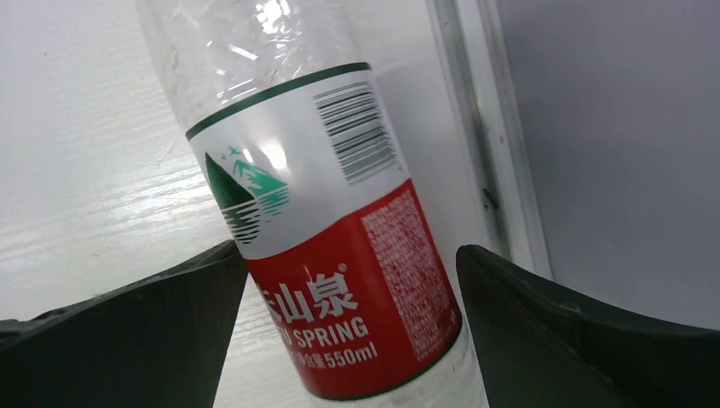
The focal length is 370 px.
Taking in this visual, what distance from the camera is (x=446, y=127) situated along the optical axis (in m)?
0.158

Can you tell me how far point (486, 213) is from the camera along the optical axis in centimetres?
17.1

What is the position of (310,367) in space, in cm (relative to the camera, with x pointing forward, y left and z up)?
(11.2, 1.4, -5.1)

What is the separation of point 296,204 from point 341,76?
36mm

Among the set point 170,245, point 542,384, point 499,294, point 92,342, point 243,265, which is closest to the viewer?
point 92,342

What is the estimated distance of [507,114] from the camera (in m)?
0.166

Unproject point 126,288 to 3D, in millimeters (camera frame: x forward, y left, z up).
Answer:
(92, 58, -22)

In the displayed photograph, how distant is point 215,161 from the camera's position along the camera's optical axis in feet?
0.333

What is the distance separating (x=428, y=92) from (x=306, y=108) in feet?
0.255

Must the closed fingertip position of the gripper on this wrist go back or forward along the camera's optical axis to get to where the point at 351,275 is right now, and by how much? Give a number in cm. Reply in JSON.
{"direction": "back", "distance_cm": 4.9}

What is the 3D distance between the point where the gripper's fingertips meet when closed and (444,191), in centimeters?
5.0

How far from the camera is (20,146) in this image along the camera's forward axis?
0.493 ft

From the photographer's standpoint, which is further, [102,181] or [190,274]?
[102,181]

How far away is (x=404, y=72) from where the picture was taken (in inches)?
6.00

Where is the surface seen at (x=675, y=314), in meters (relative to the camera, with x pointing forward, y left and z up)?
(0.183, -0.161, -0.057)

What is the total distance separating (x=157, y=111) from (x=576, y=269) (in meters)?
0.202

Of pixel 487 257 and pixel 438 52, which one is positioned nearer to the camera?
pixel 487 257

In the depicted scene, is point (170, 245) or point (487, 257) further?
point (170, 245)

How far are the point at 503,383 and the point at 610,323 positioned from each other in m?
0.048

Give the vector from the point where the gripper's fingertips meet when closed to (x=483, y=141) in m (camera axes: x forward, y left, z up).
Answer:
(0.018, -0.060, 0.046)

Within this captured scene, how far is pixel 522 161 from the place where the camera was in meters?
0.170

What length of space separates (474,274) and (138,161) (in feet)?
0.467

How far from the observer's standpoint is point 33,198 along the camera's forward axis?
155 millimetres

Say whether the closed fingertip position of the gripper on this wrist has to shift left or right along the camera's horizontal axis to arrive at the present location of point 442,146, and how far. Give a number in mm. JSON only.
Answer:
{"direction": "right", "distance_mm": 40}

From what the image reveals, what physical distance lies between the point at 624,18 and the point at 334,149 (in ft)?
0.478

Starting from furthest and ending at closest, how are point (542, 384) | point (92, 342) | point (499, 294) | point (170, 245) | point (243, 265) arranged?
point (170, 245)
point (243, 265)
point (499, 294)
point (542, 384)
point (92, 342)

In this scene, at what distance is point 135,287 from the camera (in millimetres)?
91
